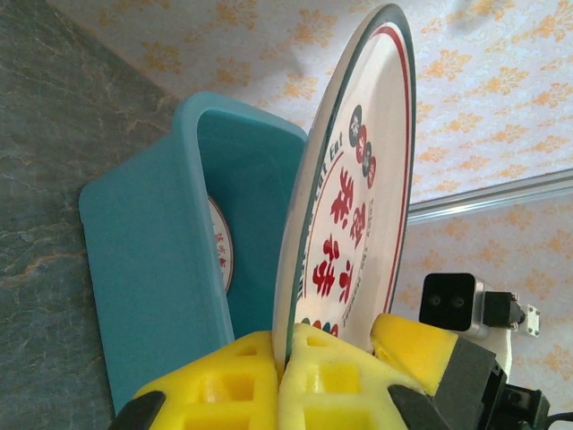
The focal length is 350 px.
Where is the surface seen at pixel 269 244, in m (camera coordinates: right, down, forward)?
(-0.016, 0.037, 0.463)

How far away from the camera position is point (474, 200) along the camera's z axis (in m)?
0.781

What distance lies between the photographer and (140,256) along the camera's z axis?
29.8 cm

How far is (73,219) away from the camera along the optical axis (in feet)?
1.138

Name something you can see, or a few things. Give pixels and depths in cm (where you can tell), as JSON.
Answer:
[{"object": "white plate", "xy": [358, 179]}, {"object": "teal plastic bin", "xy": [153, 252], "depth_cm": 28.6}]

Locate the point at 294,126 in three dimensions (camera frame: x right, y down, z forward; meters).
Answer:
(0.013, -0.101, 0.398)

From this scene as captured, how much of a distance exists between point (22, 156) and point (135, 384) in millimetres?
233

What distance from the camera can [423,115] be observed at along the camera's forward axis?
556mm

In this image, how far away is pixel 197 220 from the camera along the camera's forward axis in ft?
0.779

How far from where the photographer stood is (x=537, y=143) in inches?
24.48

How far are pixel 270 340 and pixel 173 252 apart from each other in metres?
0.206

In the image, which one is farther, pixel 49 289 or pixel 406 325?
pixel 49 289

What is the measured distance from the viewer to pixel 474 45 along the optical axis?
1.423 feet

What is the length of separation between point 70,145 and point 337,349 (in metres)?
0.379

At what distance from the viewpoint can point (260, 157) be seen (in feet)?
1.400

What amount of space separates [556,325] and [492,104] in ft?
1.463

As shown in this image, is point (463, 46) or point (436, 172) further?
point (436, 172)

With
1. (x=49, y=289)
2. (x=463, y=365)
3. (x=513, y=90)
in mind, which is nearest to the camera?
(x=463, y=365)
